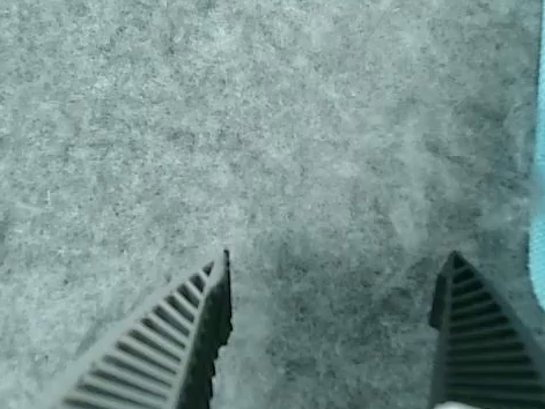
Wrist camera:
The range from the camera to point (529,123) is 0.145 meters.
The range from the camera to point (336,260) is 0.142 meters.
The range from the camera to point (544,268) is 0.131 meters.
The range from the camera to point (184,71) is 0.156 meters.
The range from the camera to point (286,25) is 0.157 meters.
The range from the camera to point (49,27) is 0.163 meters.
